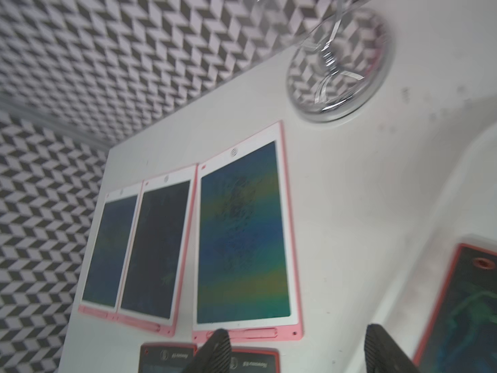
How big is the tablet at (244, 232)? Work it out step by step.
Real span ≈ 25.4 cm
Opposite edges: (242, 142), (247, 339)
Span in pixels = √((247 − 242)² + (339 − 142)²) = 197 px
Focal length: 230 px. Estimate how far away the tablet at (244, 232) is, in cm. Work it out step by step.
Depth = focal length × real span ÷ span in pixels = 230 × 25.4 ÷ 197 = 29.7 cm
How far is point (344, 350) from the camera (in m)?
0.215
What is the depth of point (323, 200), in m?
0.262
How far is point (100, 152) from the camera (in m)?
0.673
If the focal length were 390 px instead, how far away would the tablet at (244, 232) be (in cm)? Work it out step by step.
Depth = focal length × real span ÷ span in pixels = 390 × 25.4 ÷ 197 = 50.3 cm
